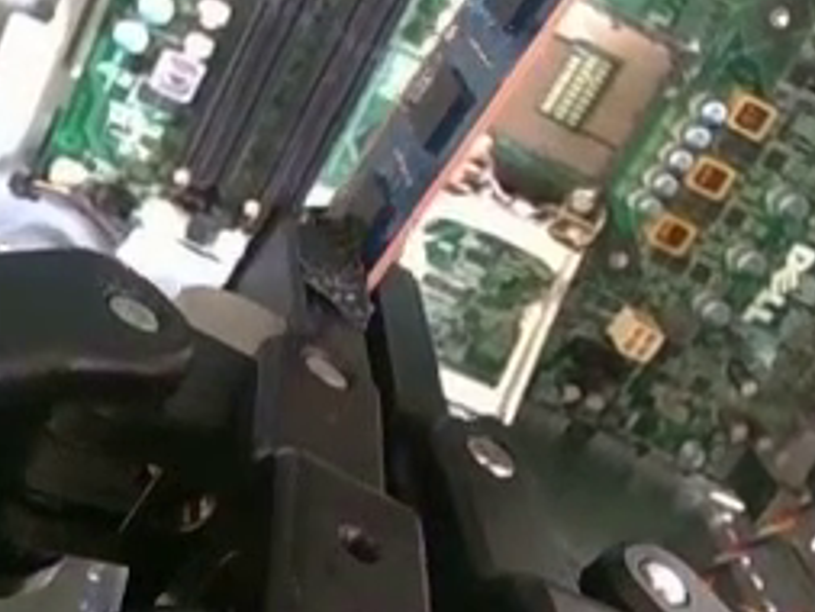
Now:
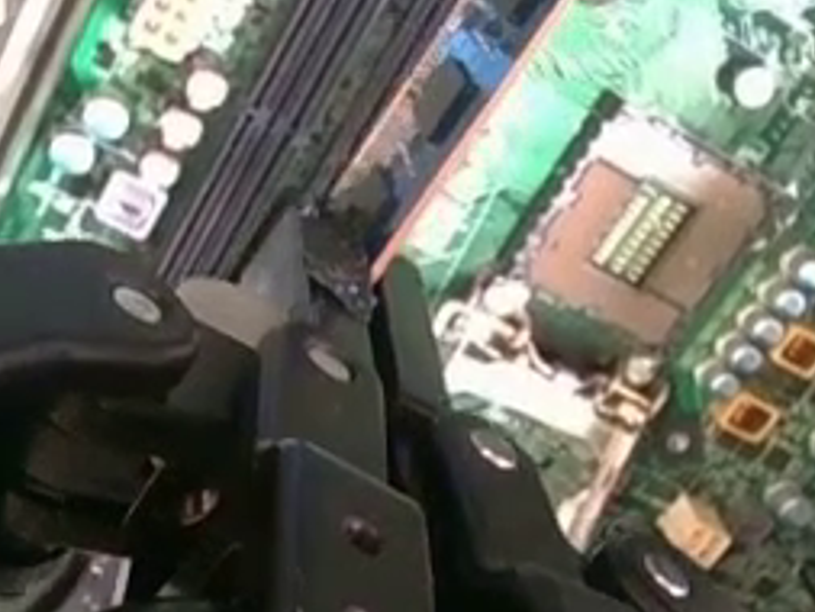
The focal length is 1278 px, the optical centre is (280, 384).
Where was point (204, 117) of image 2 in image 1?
[231, 2]
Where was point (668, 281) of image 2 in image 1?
[600, 125]
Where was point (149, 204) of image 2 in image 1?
[191, 74]
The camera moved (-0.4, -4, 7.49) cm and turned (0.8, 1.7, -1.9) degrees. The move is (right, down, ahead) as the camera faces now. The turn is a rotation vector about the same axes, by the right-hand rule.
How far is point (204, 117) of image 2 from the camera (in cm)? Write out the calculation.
In image 1: (231, 2)
Lens distortion: small
Without the rotation = (231, 2) rotated by (-0.8, -1.7, 1.9) degrees = (206, 19)
Disparity in y = 19 − 117 = -98 px
Pixels from centre = 19 − 384 = -365 px
Depth = (focal length × move down − pixels from centre × move ahead) ÷ disparity = (1278 × (-4) − (-365) × 7.49) ÷ (-98) = (-5112 − (-2733.85)) ÷ (-98) = -2378.15 ÷ (-98) = 24.3 cm
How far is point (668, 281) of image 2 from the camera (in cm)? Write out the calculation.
In image 1: (600, 125)
Lens distortion: small
Without the rotation = (600, 125) rotated by (-0.8, -1.7, 1.9) degrees = (567, 155)
Disparity in y = 155 − 281 = -126 px
Pixels from centre = 155 − 384 = -229 px
Depth = (focal length × move down − pixels from centre × move ahead) ÷ disparity = (1278 × (-4) − (-229) × 7.49) ÷ (-126) = (-5112 − (-1715.21)) ÷ (-126) = -3396.79 ÷ (-126) = 27.0 cm
